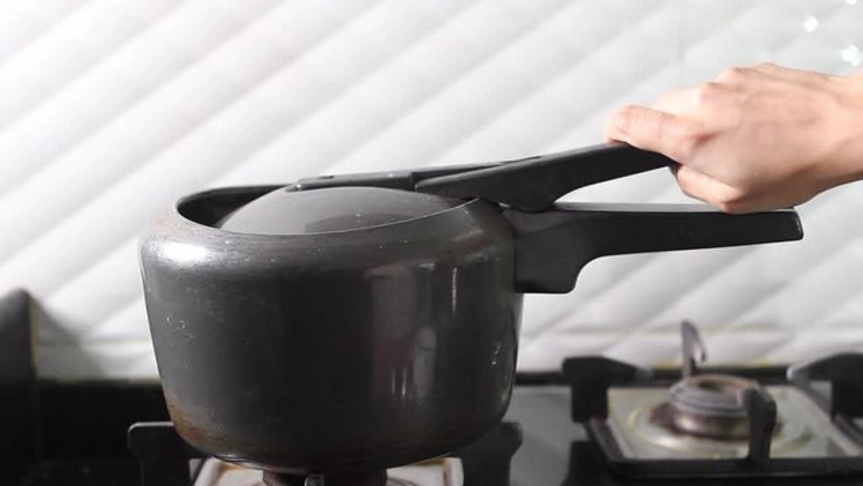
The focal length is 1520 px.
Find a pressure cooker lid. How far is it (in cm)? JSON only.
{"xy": [333, 211], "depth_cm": 80.1}
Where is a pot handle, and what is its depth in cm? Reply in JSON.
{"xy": [629, 234], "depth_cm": 83.7}
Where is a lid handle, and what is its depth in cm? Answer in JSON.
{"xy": [545, 174], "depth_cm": 81.3}
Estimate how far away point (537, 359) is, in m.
1.184
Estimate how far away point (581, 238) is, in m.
0.831
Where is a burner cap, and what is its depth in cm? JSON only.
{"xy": [709, 407], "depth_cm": 107.0}
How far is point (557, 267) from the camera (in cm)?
82.8
